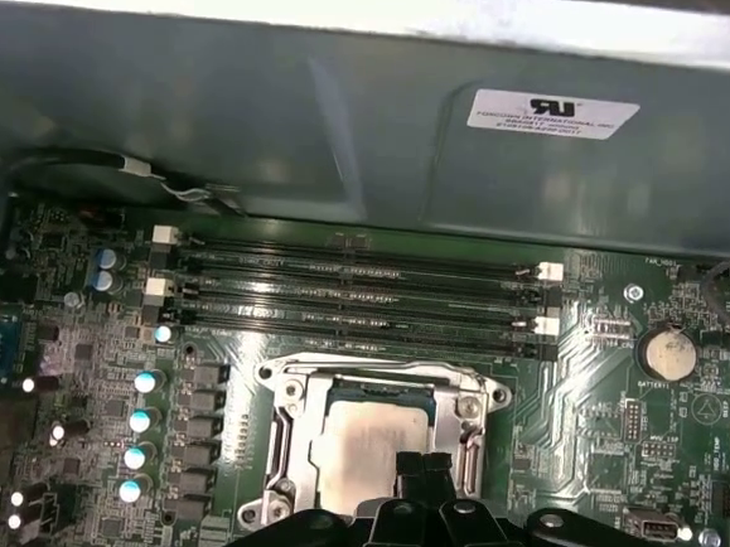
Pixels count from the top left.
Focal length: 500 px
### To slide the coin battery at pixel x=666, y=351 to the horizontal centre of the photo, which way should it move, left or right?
Left

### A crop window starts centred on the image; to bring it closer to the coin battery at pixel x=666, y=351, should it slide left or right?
Right

